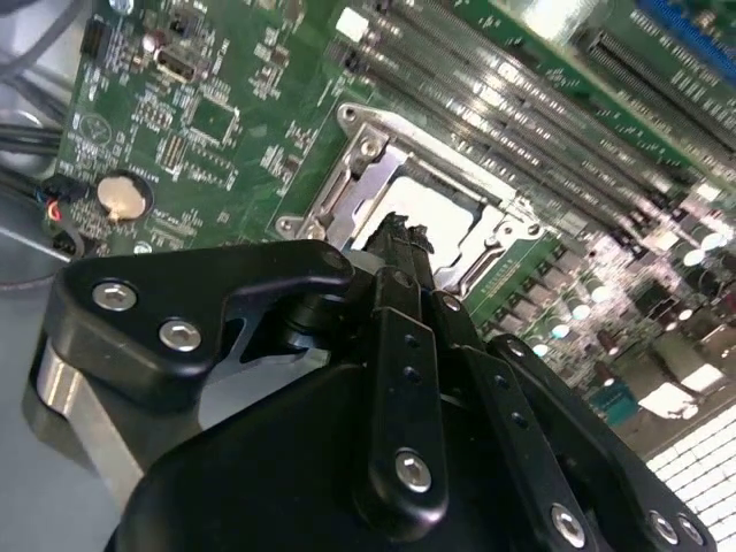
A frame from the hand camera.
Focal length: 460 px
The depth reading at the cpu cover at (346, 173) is 18.3 cm.
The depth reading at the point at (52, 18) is 17.3 cm.
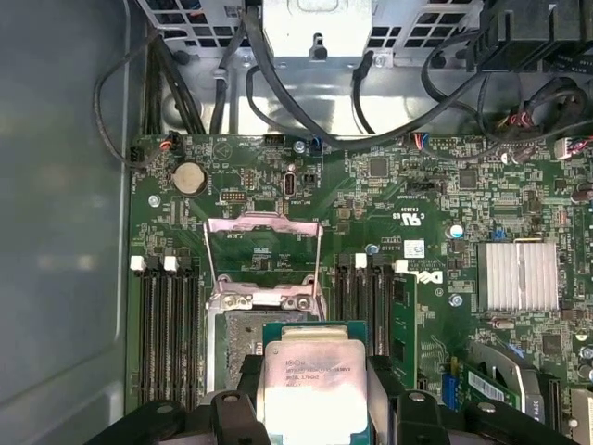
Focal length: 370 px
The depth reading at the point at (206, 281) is 23.6 cm.
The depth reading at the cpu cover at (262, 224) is 23.7 cm.
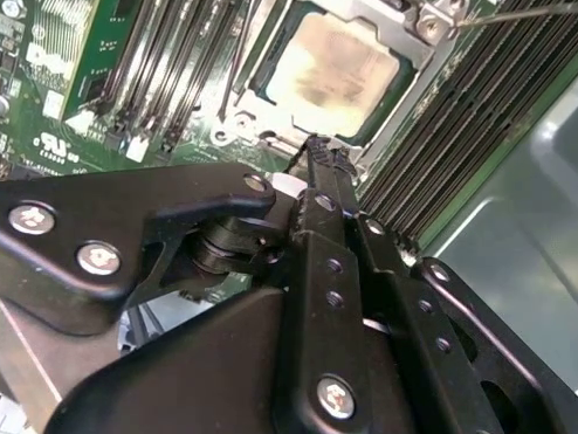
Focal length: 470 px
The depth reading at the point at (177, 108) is 19.4 cm.
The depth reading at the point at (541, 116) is 20.0 cm.
